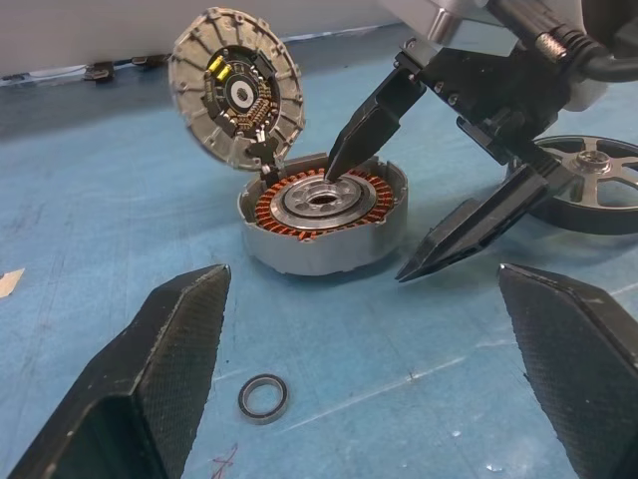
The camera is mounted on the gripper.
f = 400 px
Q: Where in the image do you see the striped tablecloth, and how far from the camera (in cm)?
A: This photo doesn't show any striped tablecloth.
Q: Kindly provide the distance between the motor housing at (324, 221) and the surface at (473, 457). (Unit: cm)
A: Approximately 12.3 centimeters
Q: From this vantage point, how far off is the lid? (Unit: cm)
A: Approximately 23.6 centimeters
